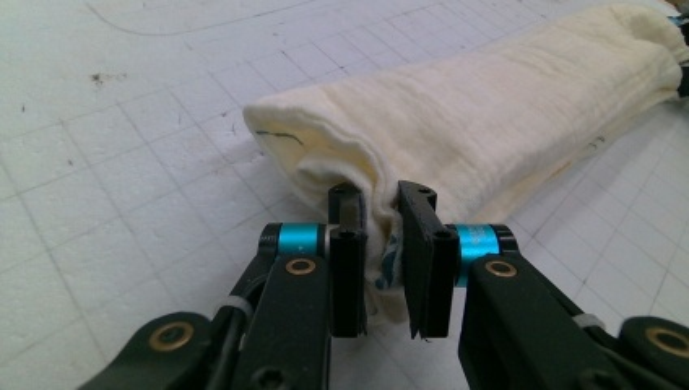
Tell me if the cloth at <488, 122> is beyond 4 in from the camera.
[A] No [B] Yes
B

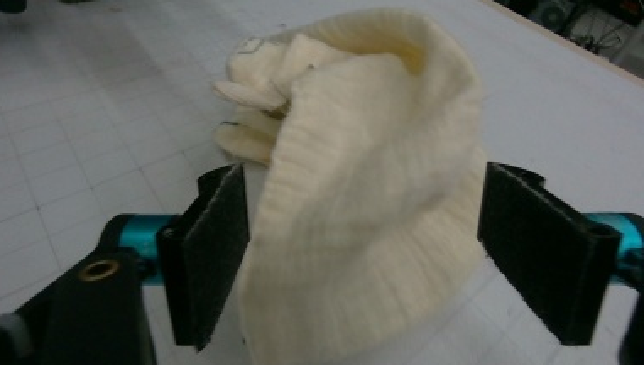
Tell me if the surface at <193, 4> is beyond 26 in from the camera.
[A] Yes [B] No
B

